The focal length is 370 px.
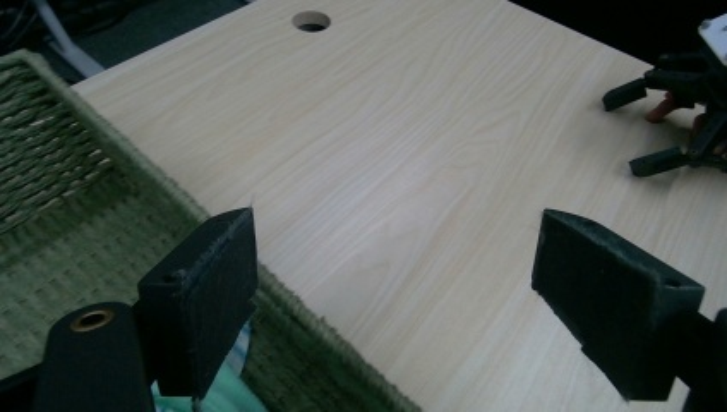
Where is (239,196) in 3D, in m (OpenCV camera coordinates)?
(-0.107, -0.008, 0.319)

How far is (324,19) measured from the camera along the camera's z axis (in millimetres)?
488

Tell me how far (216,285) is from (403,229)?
0.814ft

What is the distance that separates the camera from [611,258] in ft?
0.236

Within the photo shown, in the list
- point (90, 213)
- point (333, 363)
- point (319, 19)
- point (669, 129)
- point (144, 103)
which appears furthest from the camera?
point (319, 19)

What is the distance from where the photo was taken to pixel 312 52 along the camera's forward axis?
0.439m

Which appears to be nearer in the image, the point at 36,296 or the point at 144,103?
the point at 36,296

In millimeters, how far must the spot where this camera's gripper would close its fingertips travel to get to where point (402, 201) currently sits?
217

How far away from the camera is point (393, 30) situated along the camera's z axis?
1.567 ft

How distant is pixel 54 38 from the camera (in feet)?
4.421

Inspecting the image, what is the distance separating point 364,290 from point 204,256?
22.0 centimetres

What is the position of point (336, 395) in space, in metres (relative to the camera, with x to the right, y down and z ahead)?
(-0.017, 0.121, 0.237)

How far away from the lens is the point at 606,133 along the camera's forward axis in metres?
0.402

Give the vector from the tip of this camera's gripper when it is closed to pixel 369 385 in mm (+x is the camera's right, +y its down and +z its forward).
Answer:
(-7, 60, 26)

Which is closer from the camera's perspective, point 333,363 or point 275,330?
point 333,363

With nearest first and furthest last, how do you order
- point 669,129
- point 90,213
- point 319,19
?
1. point 90,213
2. point 669,129
3. point 319,19

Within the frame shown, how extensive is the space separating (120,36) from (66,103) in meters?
1.627

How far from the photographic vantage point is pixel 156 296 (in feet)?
0.204

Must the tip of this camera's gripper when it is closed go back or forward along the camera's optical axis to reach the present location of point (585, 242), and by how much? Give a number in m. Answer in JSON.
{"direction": "back", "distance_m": 0.035}

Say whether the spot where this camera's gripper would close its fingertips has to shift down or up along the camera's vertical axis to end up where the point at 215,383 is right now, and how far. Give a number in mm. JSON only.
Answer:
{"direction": "down", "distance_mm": 95}

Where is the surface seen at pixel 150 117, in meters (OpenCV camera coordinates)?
(-0.208, -0.086, 0.361)

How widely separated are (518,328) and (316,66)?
1.106 ft

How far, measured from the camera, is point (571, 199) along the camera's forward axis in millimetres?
346

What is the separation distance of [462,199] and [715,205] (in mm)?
253

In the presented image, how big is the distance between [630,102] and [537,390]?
0.338 meters

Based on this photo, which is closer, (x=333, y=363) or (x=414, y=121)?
(x=333, y=363)

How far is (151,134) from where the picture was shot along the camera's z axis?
34.9 centimetres
